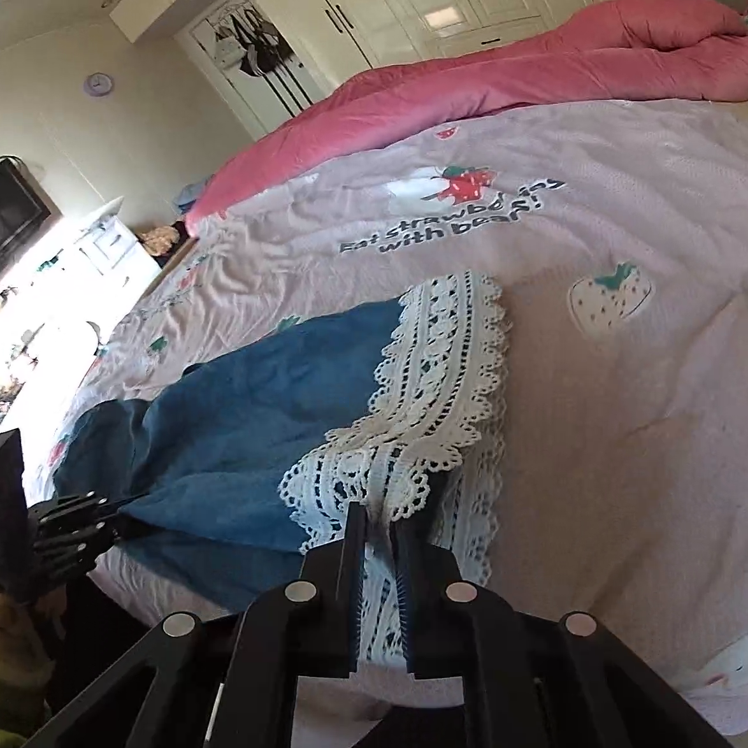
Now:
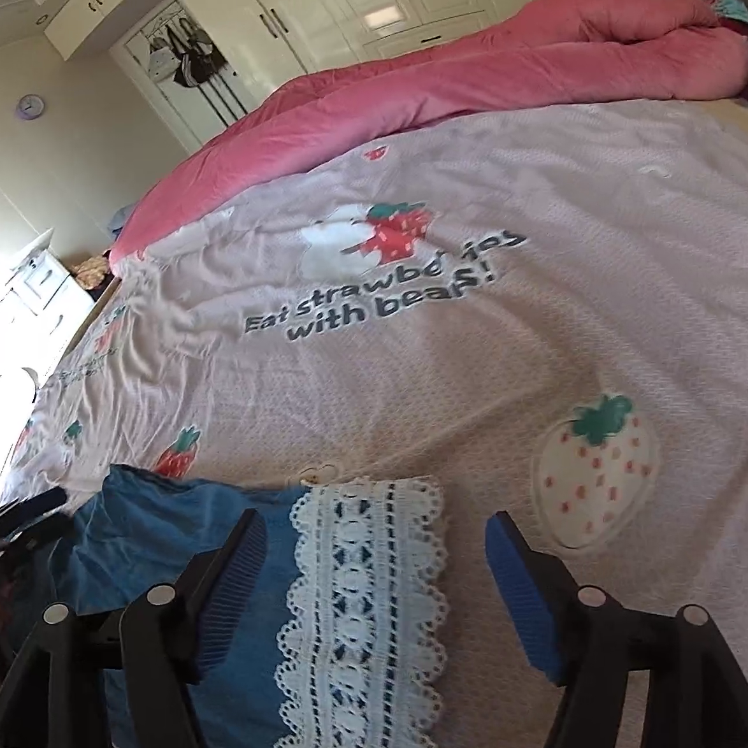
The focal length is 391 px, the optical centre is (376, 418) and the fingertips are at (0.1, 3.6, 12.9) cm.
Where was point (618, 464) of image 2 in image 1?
[627, 296]
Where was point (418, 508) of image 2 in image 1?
[490, 294]
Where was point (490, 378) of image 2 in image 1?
[538, 258]
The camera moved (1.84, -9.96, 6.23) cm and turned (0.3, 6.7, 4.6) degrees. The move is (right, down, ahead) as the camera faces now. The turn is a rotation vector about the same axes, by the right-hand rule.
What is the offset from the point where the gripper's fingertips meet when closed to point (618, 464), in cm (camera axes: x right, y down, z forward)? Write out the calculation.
Match in image 1: (627, 296)
Lens distortion: too large to triangulate
Depth ≈ 13.7 cm
Right of the camera ≈ 9.9 cm
Down from the camera ≈ 1.9 cm
Offset = (right, down, depth) - fingertips = (9.9, 1.9, 13.7) - (0.1, 3.6, 12.9) = (9.8, -1.7, 0.8) cm
Between the fingers? no
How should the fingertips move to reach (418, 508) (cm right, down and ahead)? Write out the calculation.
Match in image 1: (490, 294)
Lens distortion: small
With the camera's turn undone = (490, 294) rotated by (-0.3, -6.7, -4.6) degrees = (432, 293)
Disparity in y = 293 - 508 = -215 px
Pixels from centre = 293 - 418 = -125 px
Depth = (focal length · move down - pixels from centre · move ahead) / disparity = (391 · (-9.96) - (-125) · 6.23) / (-215) = (-3894.36 - (-778.75)) / (-215) = -3115.61 / (-215) = 14.5 cm
Right of the camera = (x - centre x) · depth / focal length = (418 - 376) · 14.5 / 391 = 1.6 cm
Down from the camera = (y - centre y) · depth / focal length = (508 - 418) · 14.5 / 391 = 3.3 cm
Offset = (right, down, depth) - fingertips = (1.6, 3.3, 14.5) - (0.1, 3.6, 12.9) = (1.5, -0.3, 1.6) cm
Between the fingers? no
